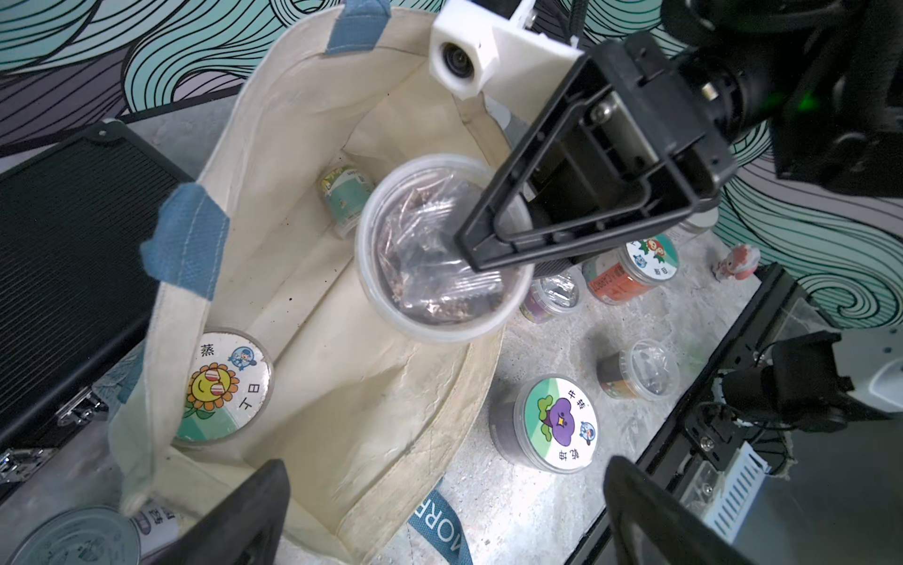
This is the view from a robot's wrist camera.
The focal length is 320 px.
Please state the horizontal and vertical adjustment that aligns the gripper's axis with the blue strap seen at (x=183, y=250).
10.0cm left / 4.6cm up.
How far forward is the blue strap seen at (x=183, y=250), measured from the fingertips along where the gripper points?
5.1cm.
